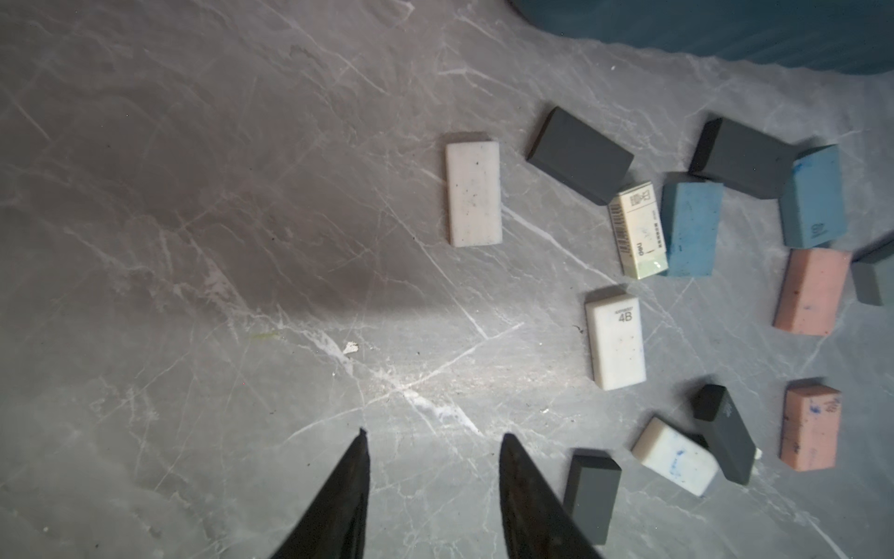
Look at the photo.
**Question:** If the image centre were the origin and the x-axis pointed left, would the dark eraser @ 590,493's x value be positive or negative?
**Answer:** Negative.

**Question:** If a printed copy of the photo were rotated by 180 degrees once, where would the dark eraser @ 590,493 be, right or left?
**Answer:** Left.

